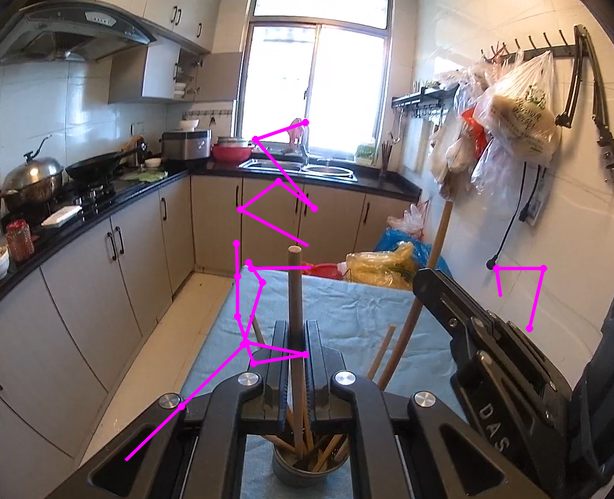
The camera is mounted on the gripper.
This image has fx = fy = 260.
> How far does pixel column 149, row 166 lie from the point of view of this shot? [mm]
1367
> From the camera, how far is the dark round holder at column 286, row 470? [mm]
189
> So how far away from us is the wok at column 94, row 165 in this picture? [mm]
823
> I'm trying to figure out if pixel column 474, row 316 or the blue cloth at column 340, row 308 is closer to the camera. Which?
pixel column 474, row 316
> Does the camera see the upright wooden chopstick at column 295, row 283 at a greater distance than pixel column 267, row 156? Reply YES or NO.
NO
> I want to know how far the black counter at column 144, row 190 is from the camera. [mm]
1010
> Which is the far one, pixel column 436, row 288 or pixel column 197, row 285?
pixel column 197, row 285
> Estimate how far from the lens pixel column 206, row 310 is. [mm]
1485
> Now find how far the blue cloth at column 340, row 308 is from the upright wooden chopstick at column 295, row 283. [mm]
488
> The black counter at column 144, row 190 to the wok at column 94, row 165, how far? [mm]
301
